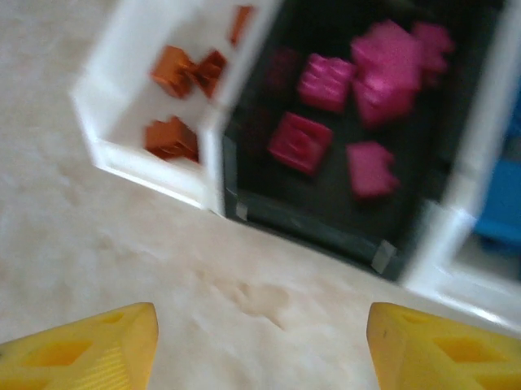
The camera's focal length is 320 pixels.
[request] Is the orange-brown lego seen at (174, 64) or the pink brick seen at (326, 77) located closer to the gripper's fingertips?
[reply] The pink brick
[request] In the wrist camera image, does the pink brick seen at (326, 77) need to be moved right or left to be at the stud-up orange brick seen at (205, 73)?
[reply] Left
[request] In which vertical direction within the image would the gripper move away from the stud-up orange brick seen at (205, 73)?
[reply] Down
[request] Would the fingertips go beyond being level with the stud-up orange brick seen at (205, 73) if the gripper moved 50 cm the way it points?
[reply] Yes
